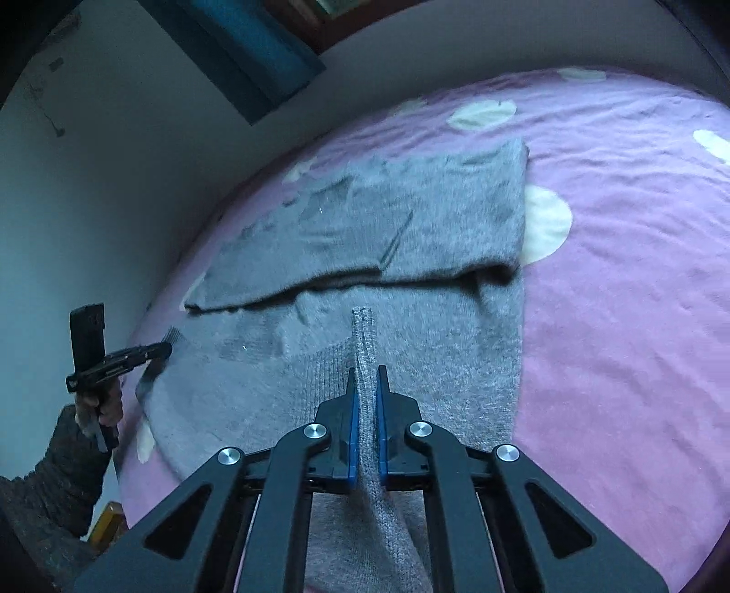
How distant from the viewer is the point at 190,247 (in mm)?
810

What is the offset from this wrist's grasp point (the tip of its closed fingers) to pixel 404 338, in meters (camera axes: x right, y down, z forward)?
(0.021, -0.015, 0.041)

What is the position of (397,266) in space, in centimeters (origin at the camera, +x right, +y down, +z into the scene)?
(2.3, -2.8, 20.8)

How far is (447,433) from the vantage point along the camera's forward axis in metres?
0.075

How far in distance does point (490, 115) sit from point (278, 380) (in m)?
0.414

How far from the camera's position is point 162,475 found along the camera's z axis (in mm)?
202

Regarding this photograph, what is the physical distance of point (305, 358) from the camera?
19.8cm

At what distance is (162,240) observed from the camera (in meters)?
0.841

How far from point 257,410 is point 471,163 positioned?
0.299 m

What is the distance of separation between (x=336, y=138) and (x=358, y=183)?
1.026 ft

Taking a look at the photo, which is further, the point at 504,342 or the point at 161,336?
the point at 161,336

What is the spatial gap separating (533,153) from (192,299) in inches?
20.62

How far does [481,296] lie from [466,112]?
1.136 ft

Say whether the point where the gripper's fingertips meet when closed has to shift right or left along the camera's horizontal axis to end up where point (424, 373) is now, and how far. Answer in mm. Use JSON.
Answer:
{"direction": "right", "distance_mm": 31}

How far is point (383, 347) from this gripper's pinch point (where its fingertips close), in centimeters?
4.6

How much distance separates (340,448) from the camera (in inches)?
2.96

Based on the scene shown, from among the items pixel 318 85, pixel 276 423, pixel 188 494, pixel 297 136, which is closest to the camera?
pixel 188 494

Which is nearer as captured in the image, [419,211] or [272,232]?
[419,211]

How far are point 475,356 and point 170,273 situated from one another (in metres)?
1.005

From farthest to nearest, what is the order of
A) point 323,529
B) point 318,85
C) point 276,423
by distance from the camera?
point 318,85 → point 276,423 → point 323,529

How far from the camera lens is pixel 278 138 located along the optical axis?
0.742 m

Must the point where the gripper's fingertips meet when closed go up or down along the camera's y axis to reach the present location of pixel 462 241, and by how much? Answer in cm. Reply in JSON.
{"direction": "up", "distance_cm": 7.9}

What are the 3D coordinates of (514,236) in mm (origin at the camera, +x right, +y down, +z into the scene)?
(94, -42, 157)

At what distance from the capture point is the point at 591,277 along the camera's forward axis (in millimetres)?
125

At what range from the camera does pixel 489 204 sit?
0.627ft

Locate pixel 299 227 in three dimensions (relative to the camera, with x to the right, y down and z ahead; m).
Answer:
(-0.090, -0.099, 0.351)
